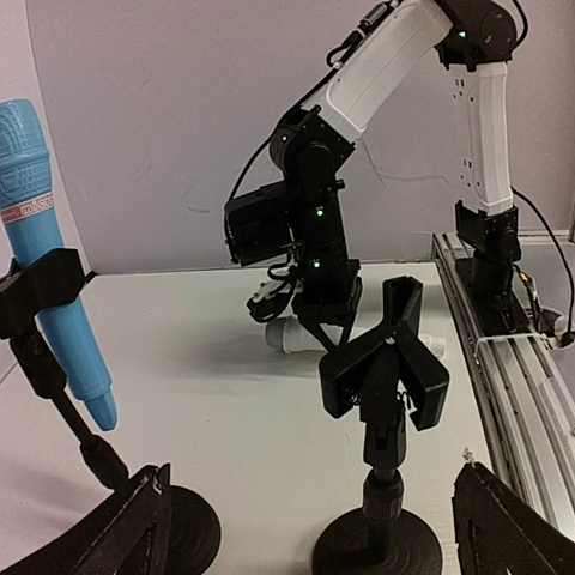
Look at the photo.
Question: If the camera's view of one object were obstructed by the other after lining them up, which would be doing the obstructing, the light blue microphone at (14,152) or the white microphone at (289,336)?
Answer: The light blue microphone.

Question: If a hand at the photo's centre retreats from the light blue microphone at (14,152), does it go left or right?
Answer: Right.

Question: If a tool sweeps the light blue microphone at (14,152) leftward in the camera image, does the light blue microphone at (14,152) get closer to the white microphone at (289,336)?
Answer: No.

Question: Suppose you tipped the photo onto its side so its top edge faced right. Which of the white microphone at (289,336) or the light blue microphone at (14,152) would sit nearer the left edge?
Answer: The white microphone.

Question: Rebuilding this photo as paper cutout layers, should the white microphone at (289,336) be placed behind the light blue microphone at (14,152)?
Answer: Yes.

